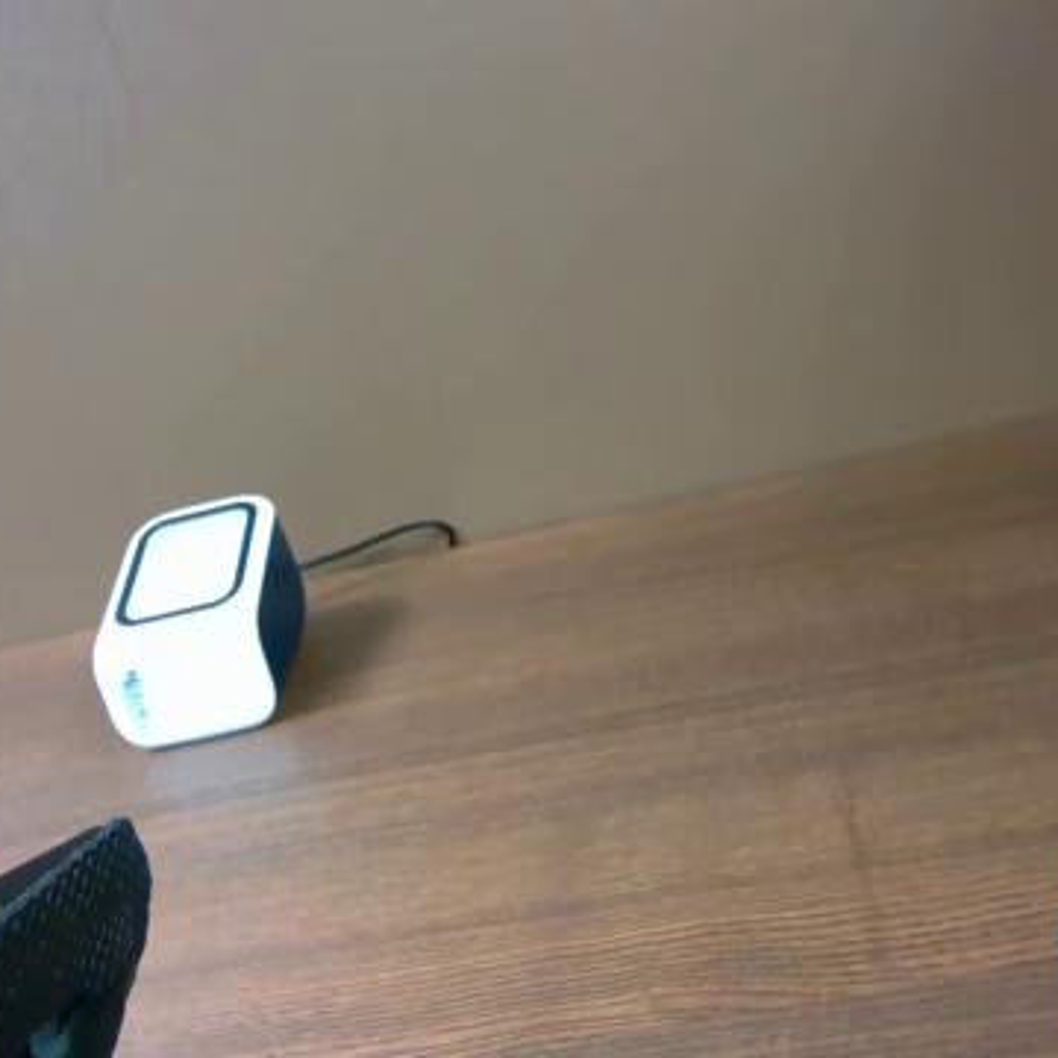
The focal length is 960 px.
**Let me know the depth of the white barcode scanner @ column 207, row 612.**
48.6 centimeters or so.

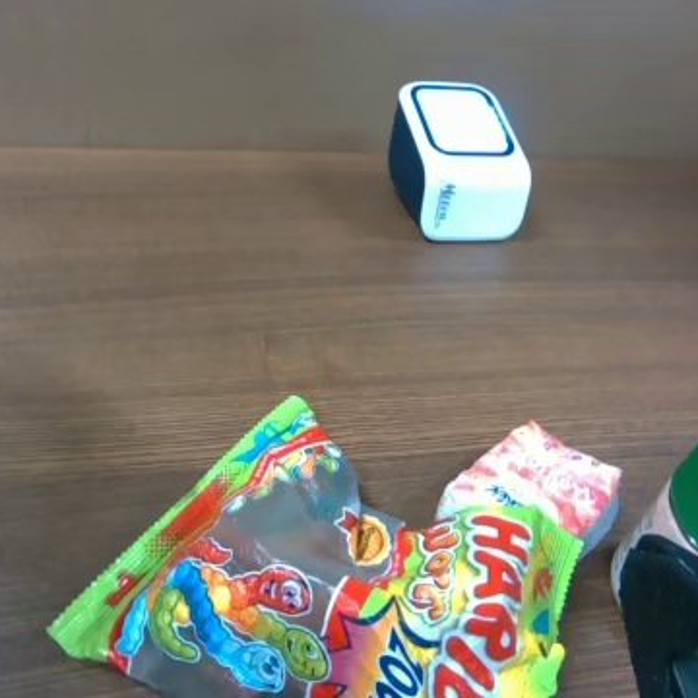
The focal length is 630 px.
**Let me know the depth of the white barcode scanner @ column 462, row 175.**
46.8 centimeters or so.

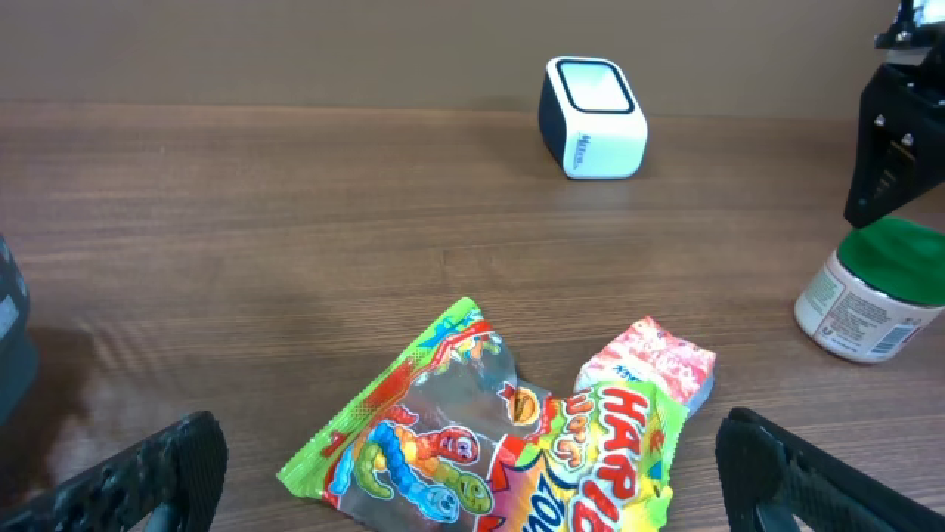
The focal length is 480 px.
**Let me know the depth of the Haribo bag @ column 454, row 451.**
20.2 centimeters or so.

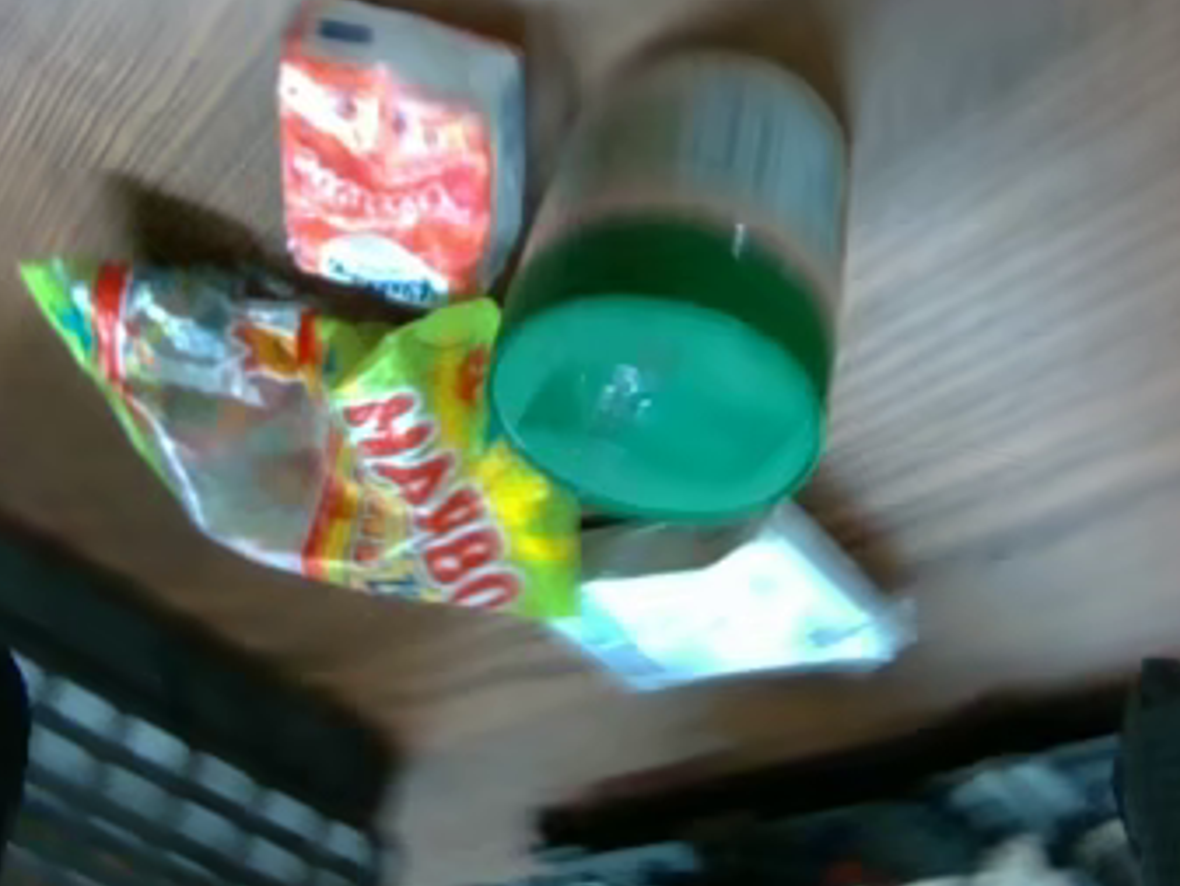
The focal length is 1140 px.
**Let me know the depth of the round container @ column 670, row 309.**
19.6 centimeters or so.

